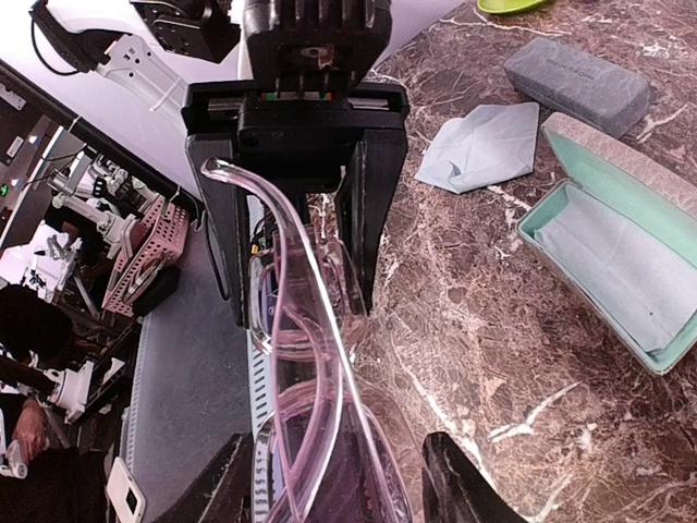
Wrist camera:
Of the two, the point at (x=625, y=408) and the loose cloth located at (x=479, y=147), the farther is the loose cloth located at (x=479, y=147).
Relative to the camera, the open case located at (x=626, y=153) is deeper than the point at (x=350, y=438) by 0.071 meters.
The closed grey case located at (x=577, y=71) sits 0.269 meters from the camera.
